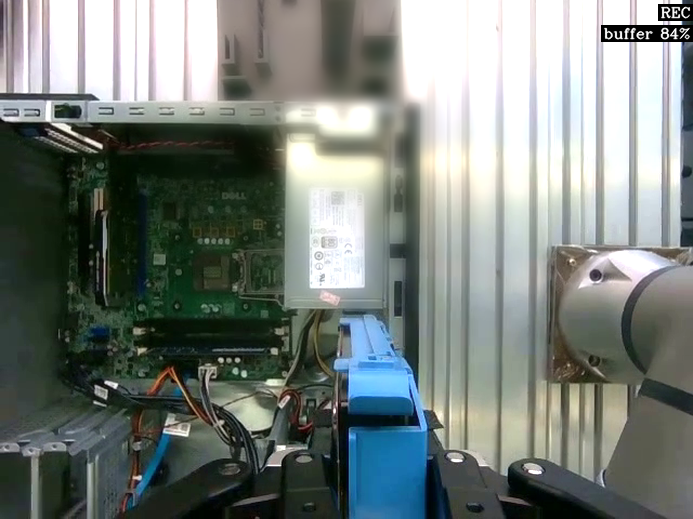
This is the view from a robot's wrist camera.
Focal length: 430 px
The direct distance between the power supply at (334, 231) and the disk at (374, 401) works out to nine inches.
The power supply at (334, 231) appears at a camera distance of thirteen inches.
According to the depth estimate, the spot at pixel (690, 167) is thirty-seven inches from the camera.
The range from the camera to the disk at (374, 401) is five inches.
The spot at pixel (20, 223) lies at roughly fifteen inches from the camera.
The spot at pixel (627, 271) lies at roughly seventeen inches from the camera.
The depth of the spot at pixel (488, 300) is twenty inches.
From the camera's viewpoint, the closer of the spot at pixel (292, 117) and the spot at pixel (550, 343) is the spot at pixel (292, 117).
